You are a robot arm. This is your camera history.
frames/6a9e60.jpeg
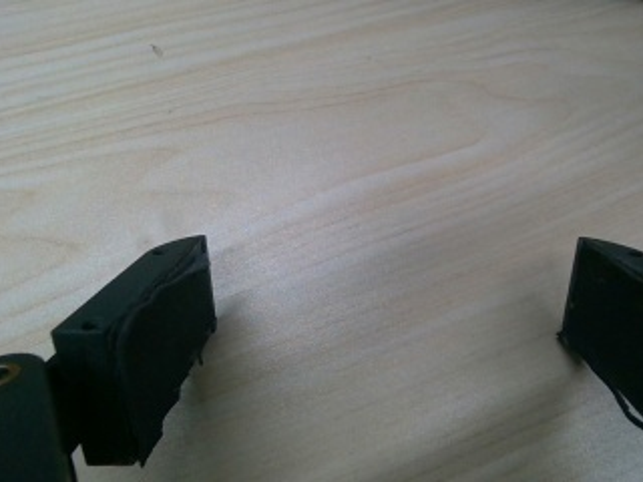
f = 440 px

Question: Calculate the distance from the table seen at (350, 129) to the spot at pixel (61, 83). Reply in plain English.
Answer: Estimated: 98 mm.

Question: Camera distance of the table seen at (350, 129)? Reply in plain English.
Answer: Roughly 133 mm from the viewpoint.

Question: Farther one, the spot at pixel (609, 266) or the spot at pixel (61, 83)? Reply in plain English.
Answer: Farther: the spot at pixel (61, 83)

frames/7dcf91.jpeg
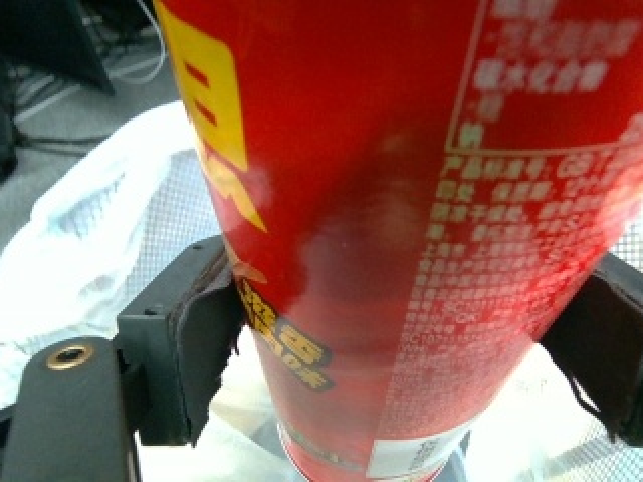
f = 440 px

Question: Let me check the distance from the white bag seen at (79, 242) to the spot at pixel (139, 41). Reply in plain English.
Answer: My estimate is 2114 mm.

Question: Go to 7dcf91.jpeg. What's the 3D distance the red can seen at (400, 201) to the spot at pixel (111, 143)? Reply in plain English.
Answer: roughly 156 mm

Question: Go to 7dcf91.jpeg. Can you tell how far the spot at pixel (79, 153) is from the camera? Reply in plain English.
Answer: That's 1558 mm.

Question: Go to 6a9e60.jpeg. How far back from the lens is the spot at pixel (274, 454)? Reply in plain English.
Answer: Close to 93 mm.

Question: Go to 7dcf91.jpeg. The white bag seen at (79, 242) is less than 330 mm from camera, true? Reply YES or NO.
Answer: YES

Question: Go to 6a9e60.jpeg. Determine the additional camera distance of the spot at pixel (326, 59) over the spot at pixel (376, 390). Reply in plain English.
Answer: The gap is 50 mm.

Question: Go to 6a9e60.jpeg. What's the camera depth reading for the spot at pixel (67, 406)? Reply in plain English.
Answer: Somewhere near 66 mm.

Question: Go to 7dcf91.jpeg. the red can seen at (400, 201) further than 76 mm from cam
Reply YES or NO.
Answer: NO

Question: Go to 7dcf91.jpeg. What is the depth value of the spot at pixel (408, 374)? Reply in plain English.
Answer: About 68 mm.

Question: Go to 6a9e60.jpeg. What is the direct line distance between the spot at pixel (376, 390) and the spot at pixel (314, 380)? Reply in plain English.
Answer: About 14 mm apart.

